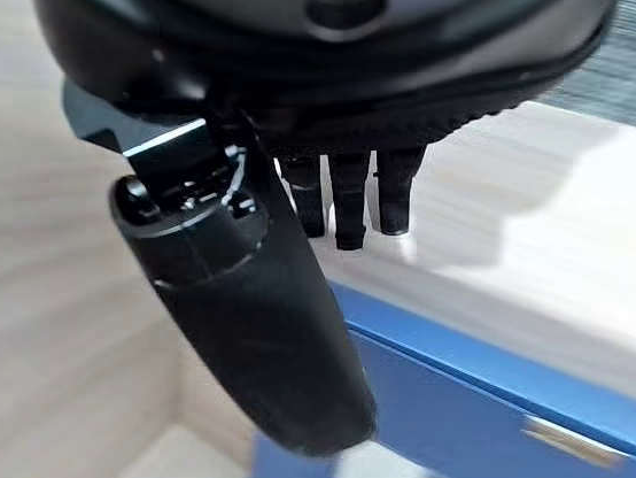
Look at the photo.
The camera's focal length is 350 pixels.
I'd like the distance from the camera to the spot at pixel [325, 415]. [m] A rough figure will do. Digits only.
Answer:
0.08
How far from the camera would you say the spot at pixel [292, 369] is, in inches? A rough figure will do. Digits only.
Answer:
3
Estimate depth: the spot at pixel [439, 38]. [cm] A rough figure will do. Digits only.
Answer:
5
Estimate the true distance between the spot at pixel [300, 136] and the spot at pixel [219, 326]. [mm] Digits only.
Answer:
38
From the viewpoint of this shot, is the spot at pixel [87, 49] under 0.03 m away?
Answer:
Nope
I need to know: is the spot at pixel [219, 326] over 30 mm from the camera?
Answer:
Yep
